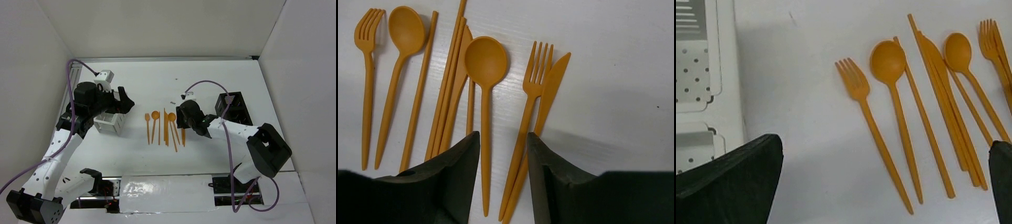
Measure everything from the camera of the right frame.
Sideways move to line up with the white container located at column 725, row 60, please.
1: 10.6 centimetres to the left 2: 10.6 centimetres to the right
1: 10.6 centimetres to the left
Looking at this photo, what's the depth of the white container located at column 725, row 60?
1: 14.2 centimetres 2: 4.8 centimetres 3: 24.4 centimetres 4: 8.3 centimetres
3: 24.4 centimetres
